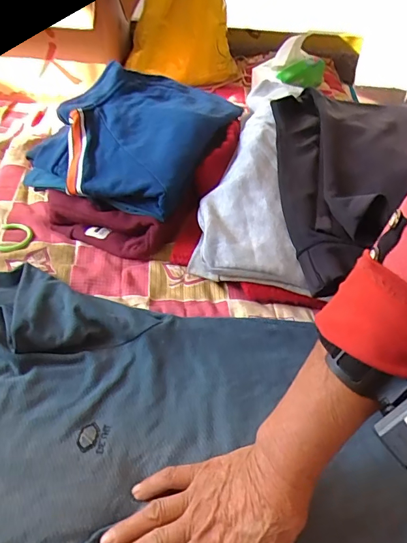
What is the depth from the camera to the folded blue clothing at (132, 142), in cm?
65.3
